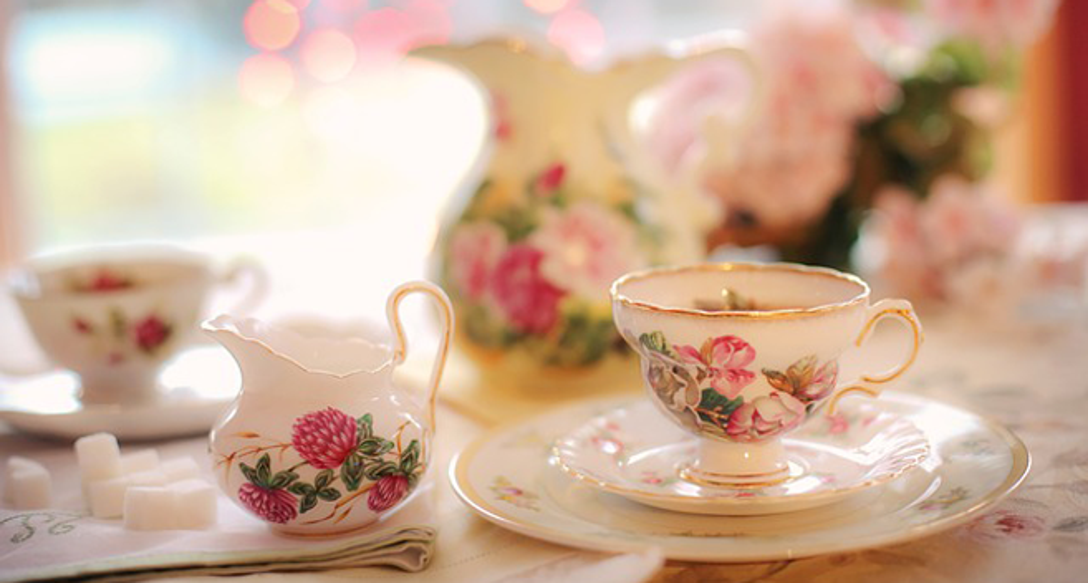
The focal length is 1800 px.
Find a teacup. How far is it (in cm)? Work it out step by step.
Location: (751, 356)
Edges: (641, 363), (919, 340)
Size in pixels = √((919 - 641)² + (363 - 340)²) = 279 px
Actual size ≈ 9.9 cm
Distance = focal length × actual size / size in pixels = 1800 × 9.9 / 279 = 63.9 cm
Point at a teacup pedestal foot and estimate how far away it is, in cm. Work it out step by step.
Location: (737, 464)
Edges: (679, 467), (789, 462)
Size in pixels = √((789 - 679)² + (467 - 462)²) = 110 px
Actual size ≈ 4.0 cm
Distance = focal length × actual size / size in pixels = 1800 × 4.0 / 110 = 65.5 cm
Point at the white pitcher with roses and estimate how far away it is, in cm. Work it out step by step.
Location: (323, 424)
Edges: (231, 497), (452, 322)
Size in pixels = √((452 - 231)² + (497 - 322)²) = 282 px
Actual size ≈ 9.9 cm
Distance = focal length × actual size / size in pixels = 1800 × 9.9 / 282 = 63.2 cm
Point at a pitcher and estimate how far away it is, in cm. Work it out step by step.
Location: (557, 214)
Edges: (534, 386), (577, 68)
Size in pixels = √((577 - 534)² + (386 - 68)²) = 321 px
Actual size ≈ 15.0 cm
Distance = focal length × actual size / size in pixels = 1800 × 15.0 / 321 = 84.1 cm
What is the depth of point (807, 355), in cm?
63.0
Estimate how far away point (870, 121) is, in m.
1.023
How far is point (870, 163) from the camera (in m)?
1.018
